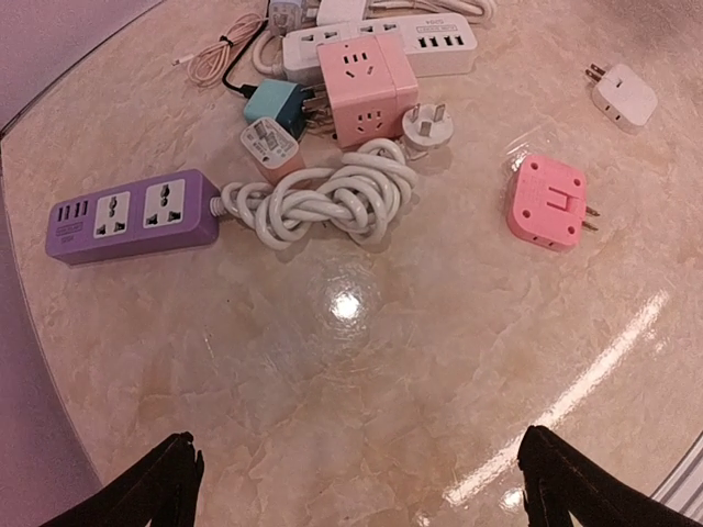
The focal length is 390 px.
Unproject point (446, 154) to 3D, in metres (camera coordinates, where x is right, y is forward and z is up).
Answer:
(0.071, 0.279, 0.083)

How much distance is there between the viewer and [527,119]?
11.16 inches

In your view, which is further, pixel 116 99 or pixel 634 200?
pixel 116 99

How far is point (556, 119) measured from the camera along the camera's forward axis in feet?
0.925

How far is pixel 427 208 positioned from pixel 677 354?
0.237 metres

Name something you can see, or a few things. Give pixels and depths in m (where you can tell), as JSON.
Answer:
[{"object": "purple power strip", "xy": [132, 214], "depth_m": 0.253}, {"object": "white strip", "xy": [442, 53], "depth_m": 0.273}, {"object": "pink plug", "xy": [545, 202], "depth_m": 0.248}, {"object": "pink cube socket", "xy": [366, 75], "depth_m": 0.233}, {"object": "coiled white cable", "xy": [324, 198]}]

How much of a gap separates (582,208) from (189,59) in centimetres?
35.3

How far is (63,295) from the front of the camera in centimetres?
27.6

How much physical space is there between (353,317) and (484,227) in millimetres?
112

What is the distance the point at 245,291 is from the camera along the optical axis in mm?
265

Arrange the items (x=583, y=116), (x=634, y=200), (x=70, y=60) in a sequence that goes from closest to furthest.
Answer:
(x=634, y=200)
(x=583, y=116)
(x=70, y=60)

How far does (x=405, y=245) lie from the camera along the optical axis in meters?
0.264

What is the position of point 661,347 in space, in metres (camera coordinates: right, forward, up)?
(0.240, 0.230, -0.065)

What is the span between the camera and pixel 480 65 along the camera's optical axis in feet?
0.983

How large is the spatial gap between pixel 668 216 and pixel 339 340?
0.293 meters

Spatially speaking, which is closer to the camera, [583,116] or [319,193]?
[319,193]

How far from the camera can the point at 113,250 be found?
10.27 inches

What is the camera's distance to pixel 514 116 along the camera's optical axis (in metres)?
0.284
